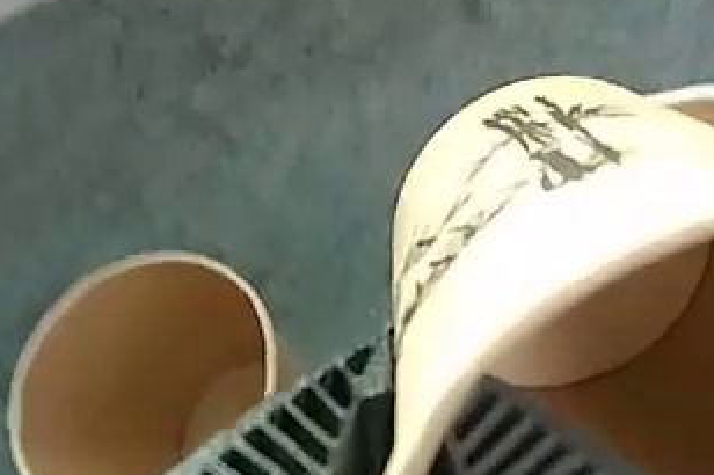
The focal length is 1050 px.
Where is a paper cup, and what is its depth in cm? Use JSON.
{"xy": [158, 346], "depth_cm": 33.5}
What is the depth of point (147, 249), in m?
0.401
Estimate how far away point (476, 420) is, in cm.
11.2
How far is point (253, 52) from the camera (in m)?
0.430
